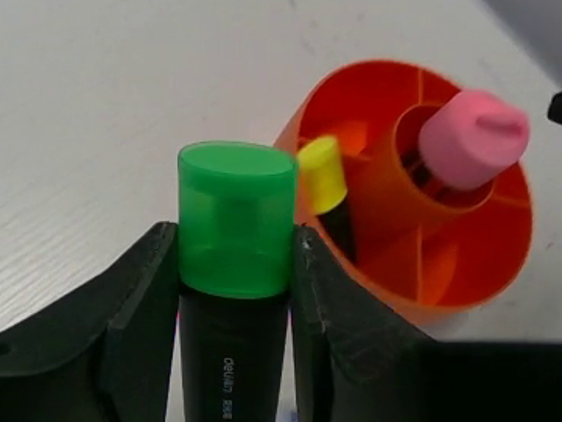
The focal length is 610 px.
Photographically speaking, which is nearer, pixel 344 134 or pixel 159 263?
pixel 159 263

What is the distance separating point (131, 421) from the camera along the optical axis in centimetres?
8.8

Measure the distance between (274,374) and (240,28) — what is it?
35.1cm

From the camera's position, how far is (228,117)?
0.419 meters

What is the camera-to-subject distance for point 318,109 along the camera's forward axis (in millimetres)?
377

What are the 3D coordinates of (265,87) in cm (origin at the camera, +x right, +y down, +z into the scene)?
(-1.2, -8.9, 43.9)

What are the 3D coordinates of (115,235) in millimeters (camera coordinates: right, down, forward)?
(-98, 15, 361)

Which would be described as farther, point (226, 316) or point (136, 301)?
point (226, 316)

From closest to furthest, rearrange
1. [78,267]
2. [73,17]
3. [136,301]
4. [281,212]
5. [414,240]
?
[136,301] → [281,212] → [414,240] → [78,267] → [73,17]

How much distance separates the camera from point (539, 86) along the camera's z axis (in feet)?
1.799

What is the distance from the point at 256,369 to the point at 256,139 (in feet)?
0.957

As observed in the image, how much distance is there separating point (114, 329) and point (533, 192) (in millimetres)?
471

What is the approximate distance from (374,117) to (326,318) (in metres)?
0.335

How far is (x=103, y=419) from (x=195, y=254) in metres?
0.065

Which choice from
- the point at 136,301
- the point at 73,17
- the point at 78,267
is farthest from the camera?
the point at 73,17

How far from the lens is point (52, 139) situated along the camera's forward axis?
368 millimetres

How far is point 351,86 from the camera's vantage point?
373 mm

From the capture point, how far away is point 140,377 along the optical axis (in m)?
0.089

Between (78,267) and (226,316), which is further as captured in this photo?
(78,267)

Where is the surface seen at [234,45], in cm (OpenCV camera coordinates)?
(-3.4, -12.1, 44.2)

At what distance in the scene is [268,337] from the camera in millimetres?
139

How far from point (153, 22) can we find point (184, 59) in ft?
0.118

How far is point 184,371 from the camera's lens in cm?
14.6
